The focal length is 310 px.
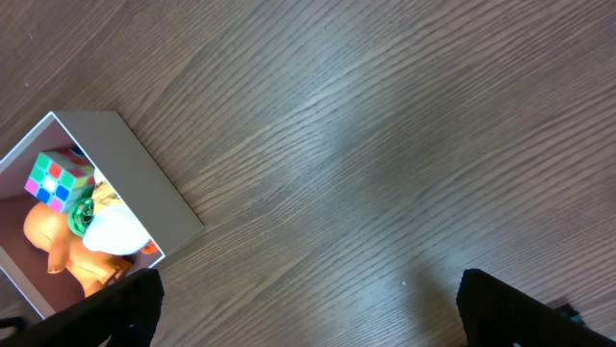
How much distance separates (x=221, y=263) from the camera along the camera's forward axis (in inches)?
16.75

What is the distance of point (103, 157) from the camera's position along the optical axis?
337mm

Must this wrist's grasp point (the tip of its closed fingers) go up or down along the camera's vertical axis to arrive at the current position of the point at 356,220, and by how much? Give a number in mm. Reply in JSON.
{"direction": "down", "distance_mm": 24}

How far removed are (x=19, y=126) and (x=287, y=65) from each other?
391 mm

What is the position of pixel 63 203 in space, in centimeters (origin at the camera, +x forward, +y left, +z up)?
(37.6, 29.4, -3.9)

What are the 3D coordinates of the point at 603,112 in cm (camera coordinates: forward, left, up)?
(32.3, -31.2, 6.2)

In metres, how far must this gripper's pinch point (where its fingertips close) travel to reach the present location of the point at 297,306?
0.36

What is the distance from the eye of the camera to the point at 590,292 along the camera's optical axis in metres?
0.36

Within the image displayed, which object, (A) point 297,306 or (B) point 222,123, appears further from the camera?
(A) point 297,306

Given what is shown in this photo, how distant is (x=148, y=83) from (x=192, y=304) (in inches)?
12.12

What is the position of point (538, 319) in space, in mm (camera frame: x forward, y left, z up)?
(63, -47, -30)

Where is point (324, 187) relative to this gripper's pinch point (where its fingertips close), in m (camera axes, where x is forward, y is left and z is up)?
(0.289, -0.024, 0.016)

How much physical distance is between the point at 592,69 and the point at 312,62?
0.29 metres

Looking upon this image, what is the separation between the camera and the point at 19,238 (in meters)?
0.40

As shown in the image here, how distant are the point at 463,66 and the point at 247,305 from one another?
1.315ft

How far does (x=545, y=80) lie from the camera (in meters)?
0.33

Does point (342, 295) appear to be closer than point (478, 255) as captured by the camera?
No

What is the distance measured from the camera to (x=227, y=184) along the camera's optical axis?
1.321 ft

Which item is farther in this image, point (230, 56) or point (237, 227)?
point (237, 227)

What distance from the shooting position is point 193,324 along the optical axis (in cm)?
45.2

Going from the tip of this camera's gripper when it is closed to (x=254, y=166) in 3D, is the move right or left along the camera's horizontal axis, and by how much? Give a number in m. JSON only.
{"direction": "left", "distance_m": 0.063}

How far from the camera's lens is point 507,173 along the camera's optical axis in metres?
0.35

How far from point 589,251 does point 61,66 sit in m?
0.69

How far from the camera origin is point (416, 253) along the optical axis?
382 mm

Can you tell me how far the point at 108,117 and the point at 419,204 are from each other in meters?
0.40
